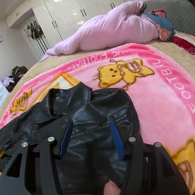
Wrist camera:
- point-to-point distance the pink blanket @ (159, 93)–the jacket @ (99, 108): 17.3 cm.
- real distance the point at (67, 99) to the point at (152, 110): 24.8 cm.
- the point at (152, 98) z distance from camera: 21.1 cm.
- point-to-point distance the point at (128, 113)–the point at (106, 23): 60.9 cm.
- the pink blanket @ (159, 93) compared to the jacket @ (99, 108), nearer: The jacket.
